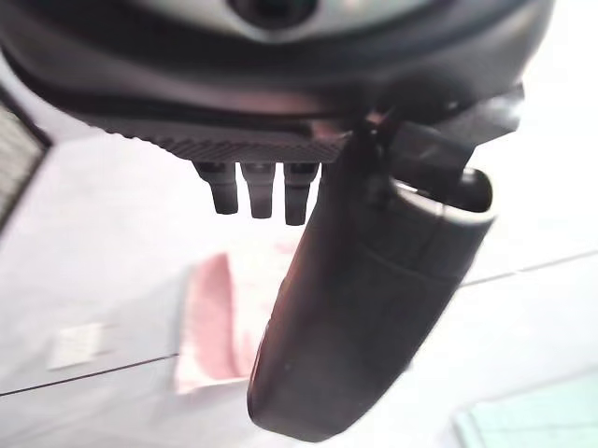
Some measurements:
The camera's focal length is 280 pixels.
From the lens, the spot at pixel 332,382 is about 8.4 cm away.
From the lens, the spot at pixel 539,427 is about 45.1 cm away.
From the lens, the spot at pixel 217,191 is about 15.7 cm away.
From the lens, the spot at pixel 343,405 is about 9.5 cm away.
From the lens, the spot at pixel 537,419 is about 45.9 cm away.
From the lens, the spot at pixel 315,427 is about 11.7 cm away.
